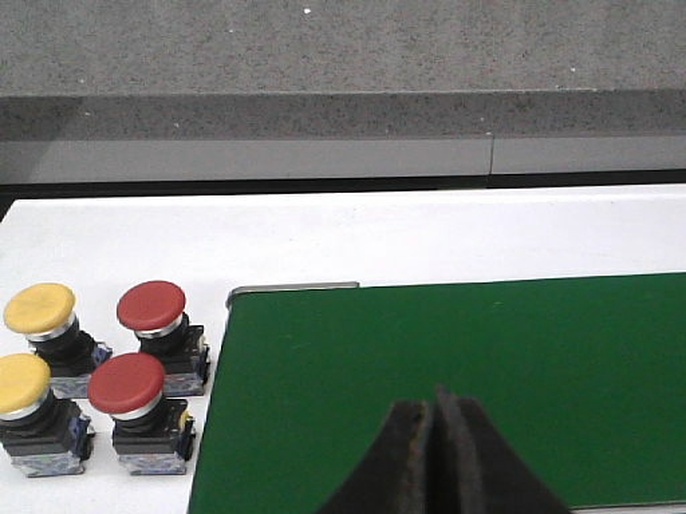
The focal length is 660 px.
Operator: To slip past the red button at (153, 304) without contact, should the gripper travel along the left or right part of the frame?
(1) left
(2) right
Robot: 2
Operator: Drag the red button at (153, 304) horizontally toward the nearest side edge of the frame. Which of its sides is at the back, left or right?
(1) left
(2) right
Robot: 2
